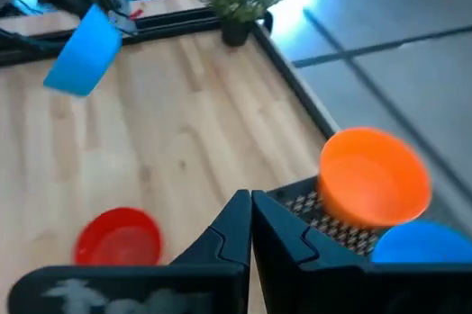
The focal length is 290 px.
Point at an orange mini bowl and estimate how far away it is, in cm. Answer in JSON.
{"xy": [376, 190], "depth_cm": 35.0}
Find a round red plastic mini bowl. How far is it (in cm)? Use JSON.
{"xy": [119, 241], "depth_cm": 43.8}
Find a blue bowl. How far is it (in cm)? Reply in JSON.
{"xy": [91, 49], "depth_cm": 32.5}
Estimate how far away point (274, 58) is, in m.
0.691
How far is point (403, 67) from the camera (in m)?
2.011
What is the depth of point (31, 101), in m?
0.583
